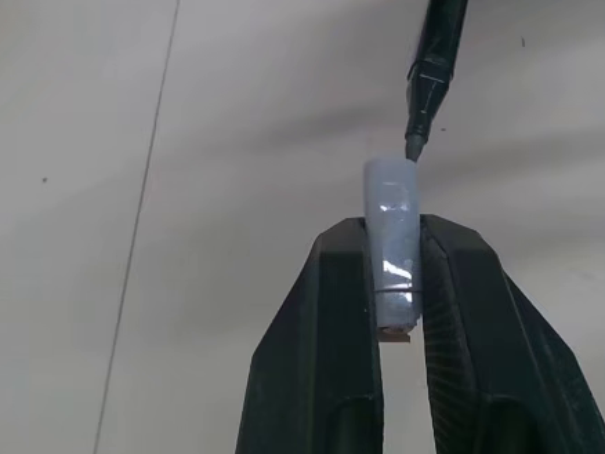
How far does point (473, 405) lie from the point of view of this shot in mm?
=> 61 mm
I need to know which of point (553, 359) and the pale grey-white cap at (392, 232) is farther from the camera.
=> The pale grey-white cap at (392, 232)
What's the length of the vector from point (596, 287) to the pale grey-white cap at (392, 232) in mm?
=> 132 mm
How much is the distance from point (456, 225) to point (479, 400) in mm?
=> 34 mm
Work out how far point (456, 225) is from the camera's viewpoint. [mm]
=> 88 mm
Out of point (170, 79) and point (596, 287), which one is the farther away?
=> Point (170, 79)
How far from the camera would you say point (101, 449) is in mm?
=> 232 mm
Report the point-to-point distance between point (553, 359) and point (473, 405). [mm]
=> 12 mm
